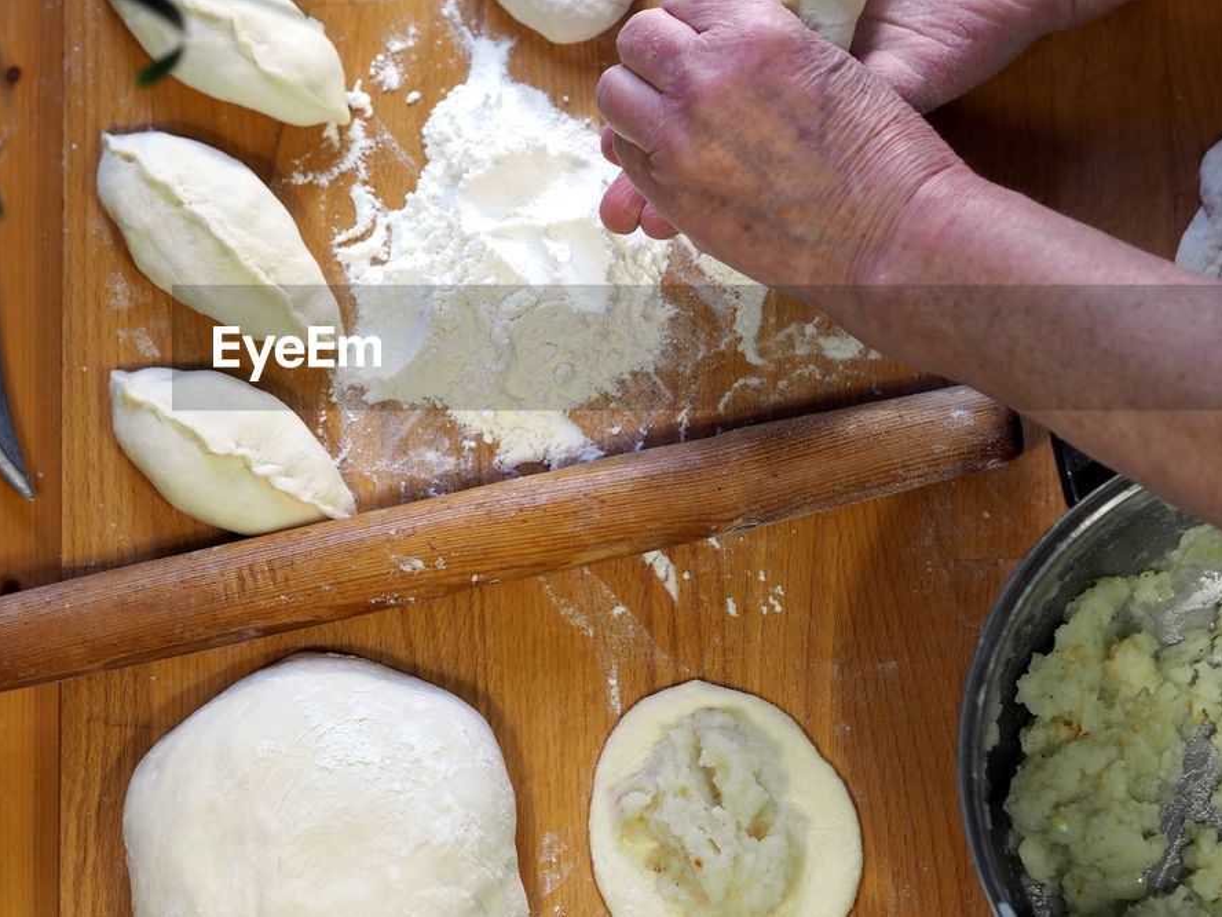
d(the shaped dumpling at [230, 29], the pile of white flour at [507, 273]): 136 millimetres
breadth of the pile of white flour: 160 millimetres
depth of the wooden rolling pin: 603 millimetres
